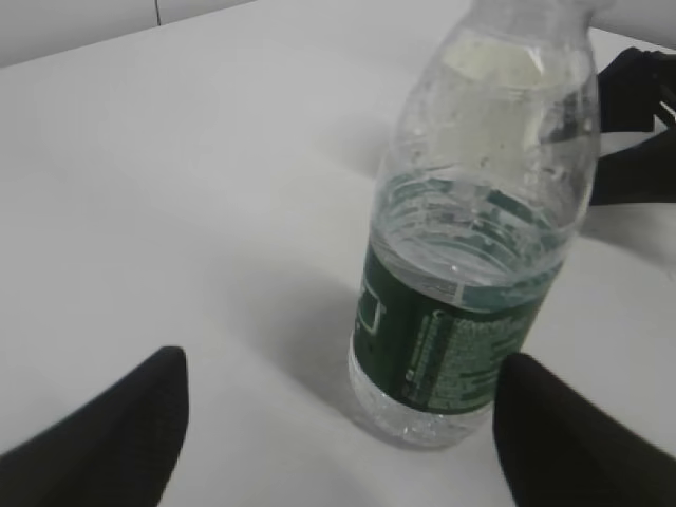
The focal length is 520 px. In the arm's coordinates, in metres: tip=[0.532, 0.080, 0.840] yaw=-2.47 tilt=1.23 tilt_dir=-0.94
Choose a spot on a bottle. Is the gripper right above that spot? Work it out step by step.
Bottle: at (475, 243)
Spot straight below the gripper: (318, 501)
Error right in the image ≈ 0.028 m
Error up in the image ≈ 0.025 m
Image right, in the arm's axes = (cos(yaw), sin(yaw)) = (cos(-2.47), sin(-2.47)) = (-0.783, -0.622)
Image up, in the arm's axes = (-sin(yaw), cos(yaw)) = (0.622, -0.783)
Move = error right * image right + error up * image up = 0.028 * (-0.783, -0.622) + 0.025 * (0.622, -0.783) = (-0.006, -0.037) m
Target = tip + move = (0.532, 0.080) + (-0.006, -0.037) = (0.526, 0.043) m
Length of the move = sqrt((-0.006)^2 + (-0.037)^2) = 0.037 m
Lined up (within 0.02 m)? 0.037 >= 0.02, so no
